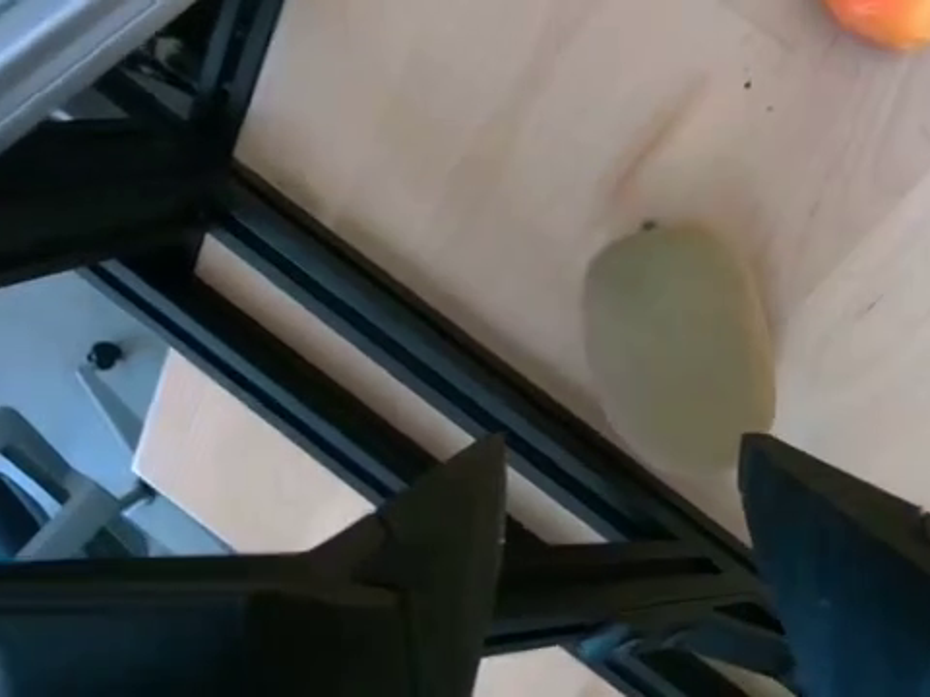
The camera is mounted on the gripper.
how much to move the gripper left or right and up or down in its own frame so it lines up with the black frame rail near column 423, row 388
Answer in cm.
Left: 5.7 cm, down: 3.1 cm
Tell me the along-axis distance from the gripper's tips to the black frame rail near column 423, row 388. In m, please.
0.099 m
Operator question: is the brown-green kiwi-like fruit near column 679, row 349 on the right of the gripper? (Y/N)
Y
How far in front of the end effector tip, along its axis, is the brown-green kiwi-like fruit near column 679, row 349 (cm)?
5.0 cm
